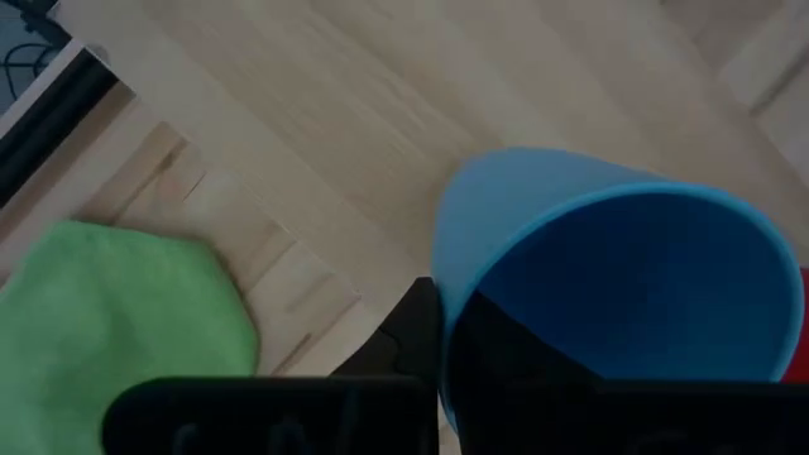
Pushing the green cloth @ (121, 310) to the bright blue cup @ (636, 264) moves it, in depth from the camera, closer
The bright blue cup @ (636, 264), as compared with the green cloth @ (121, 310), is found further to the right in the image.
